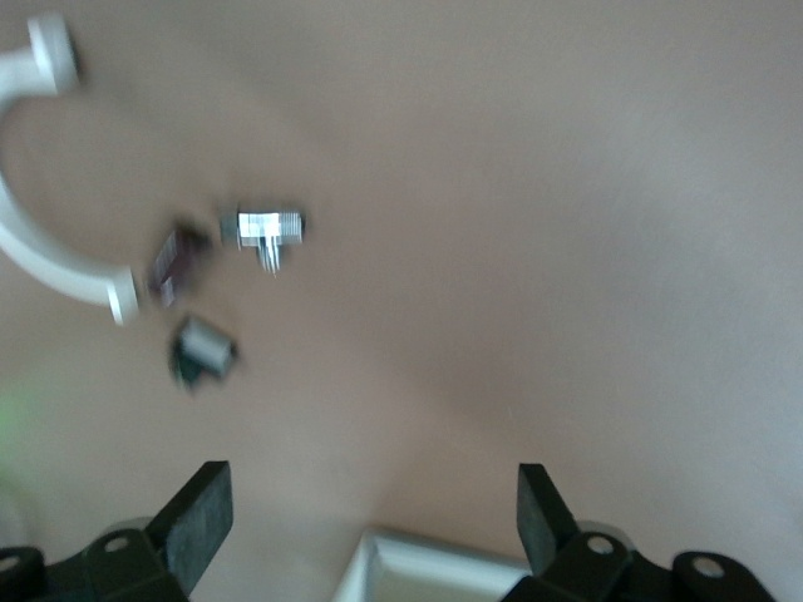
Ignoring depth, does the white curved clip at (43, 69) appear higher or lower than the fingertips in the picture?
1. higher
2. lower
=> 1. higher
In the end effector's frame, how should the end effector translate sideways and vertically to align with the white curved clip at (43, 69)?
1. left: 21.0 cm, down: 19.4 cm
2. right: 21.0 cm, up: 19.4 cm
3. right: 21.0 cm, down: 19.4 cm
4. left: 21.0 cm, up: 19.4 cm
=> 4. left: 21.0 cm, up: 19.4 cm
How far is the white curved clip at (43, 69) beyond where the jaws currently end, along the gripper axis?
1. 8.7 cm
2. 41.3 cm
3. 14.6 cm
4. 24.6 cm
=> 3. 14.6 cm
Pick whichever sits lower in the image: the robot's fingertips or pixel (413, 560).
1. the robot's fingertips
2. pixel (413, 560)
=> 2. pixel (413, 560)
